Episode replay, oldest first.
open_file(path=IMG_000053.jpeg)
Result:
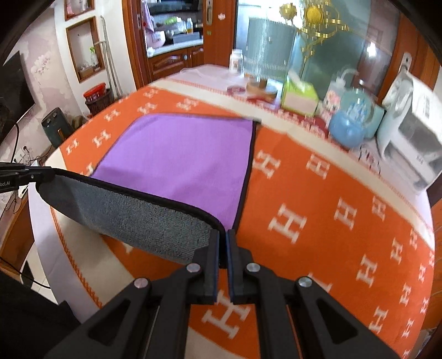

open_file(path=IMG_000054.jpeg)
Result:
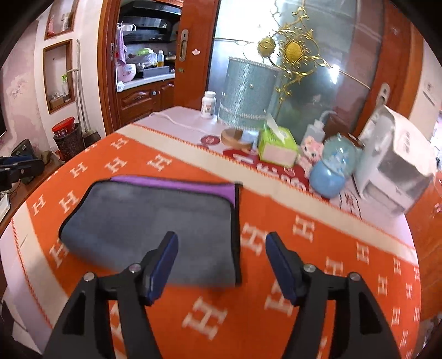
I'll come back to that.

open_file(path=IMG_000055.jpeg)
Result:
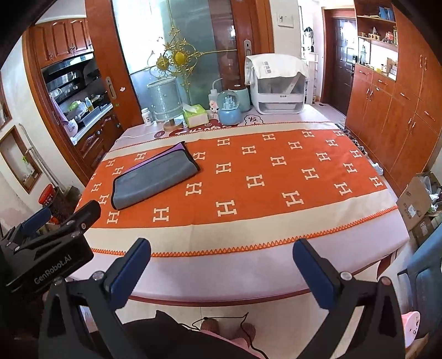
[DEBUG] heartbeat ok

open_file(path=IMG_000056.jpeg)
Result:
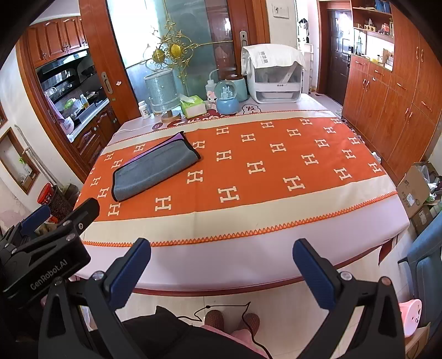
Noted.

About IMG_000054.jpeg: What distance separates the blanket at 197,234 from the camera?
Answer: About 9.8 inches from the camera.
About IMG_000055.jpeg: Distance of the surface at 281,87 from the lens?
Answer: The camera is 25.3 inches from the surface at 281,87.
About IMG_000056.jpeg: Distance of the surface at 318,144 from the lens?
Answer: That's 19.8 inches.
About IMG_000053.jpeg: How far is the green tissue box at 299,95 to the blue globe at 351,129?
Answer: The distance is about 6.4 inches.
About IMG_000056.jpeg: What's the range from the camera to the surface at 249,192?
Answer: I'd estimate 16.4 inches.
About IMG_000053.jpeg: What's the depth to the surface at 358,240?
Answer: The camera is 8.2 inches from the surface at 358,240.
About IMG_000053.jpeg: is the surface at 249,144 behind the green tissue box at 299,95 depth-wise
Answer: Nope.
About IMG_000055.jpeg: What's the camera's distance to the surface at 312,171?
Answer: Its depth is about 18.4 inches.
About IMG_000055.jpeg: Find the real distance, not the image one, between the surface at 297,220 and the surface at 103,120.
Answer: 83.2 inches
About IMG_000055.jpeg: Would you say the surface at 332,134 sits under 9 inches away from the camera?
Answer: Nope.
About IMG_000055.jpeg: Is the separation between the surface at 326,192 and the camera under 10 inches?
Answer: Nope.
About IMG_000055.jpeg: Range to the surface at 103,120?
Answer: Its depth is about 58.5 inches.
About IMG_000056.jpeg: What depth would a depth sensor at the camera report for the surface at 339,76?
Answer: Roughly 79.8 inches from the viewpoint.
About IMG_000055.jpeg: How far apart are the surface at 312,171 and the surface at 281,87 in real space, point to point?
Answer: Best guess: 17.8 inches.
